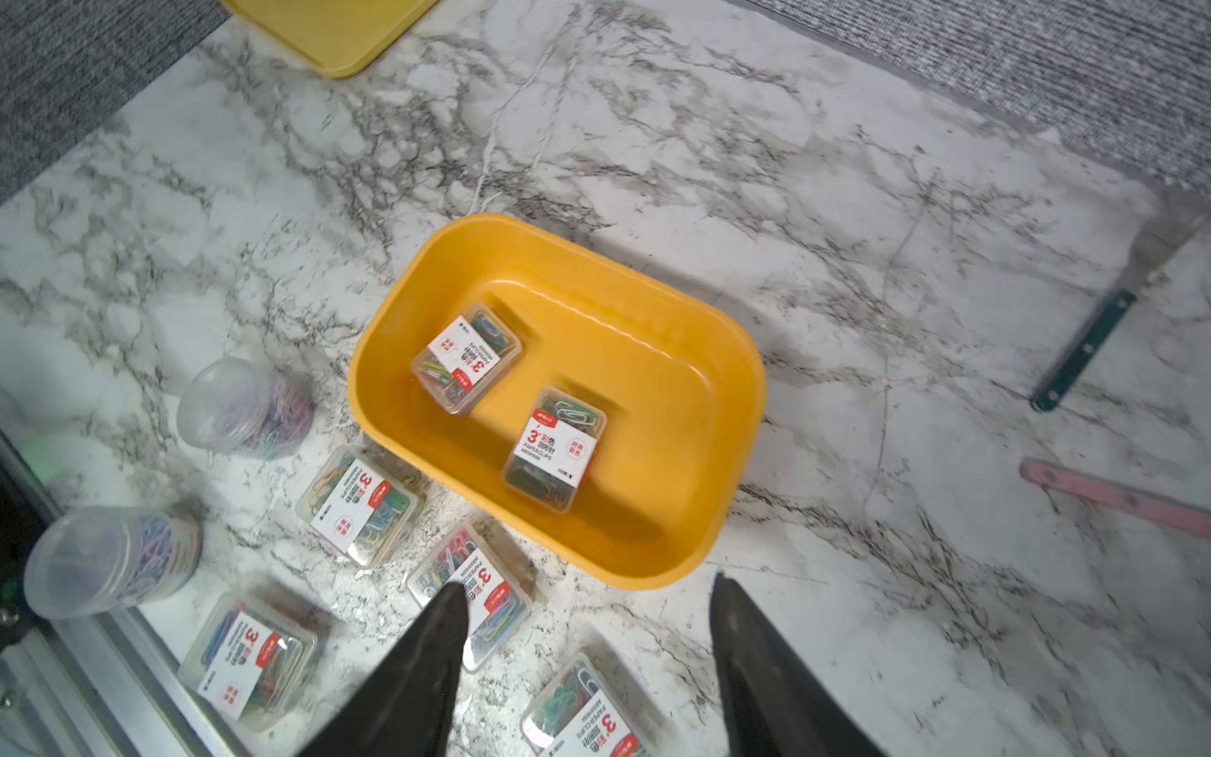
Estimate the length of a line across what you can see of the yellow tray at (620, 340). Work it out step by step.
Physical span ≈ 16.7 cm
Edges: (494, 515), (636, 272)
Span in pixels = √((636 − 494)² + (515 − 272)²) = 281 px
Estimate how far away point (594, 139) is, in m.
0.406
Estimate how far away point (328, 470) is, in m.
0.301
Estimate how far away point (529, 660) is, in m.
0.277
